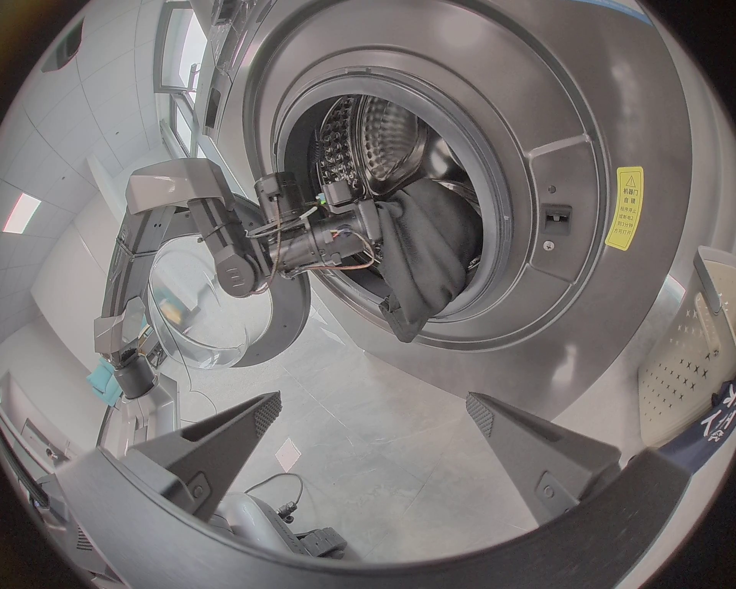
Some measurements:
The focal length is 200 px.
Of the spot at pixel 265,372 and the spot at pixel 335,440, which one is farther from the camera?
Of the two, the spot at pixel 335,440 and the spot at pixel 265,372, the farther is the spot at pixel 265,372.

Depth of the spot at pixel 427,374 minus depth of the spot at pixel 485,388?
The spot at pixel 427,374 is more remote from the camera than the spot at pixel 485,388 by 13.8 cm.

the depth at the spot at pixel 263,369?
From the lens, the spot at pixel 263,369 is about 84.5 cm away.

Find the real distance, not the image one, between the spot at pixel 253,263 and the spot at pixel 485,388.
The real-world distance between the spot at pixel 253,263 and the spot at pixel 485,388 is approximately 42.9 cm.

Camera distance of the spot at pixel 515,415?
Measured from the camera, the spot at pixel 515,415 is 6.2 cm away.

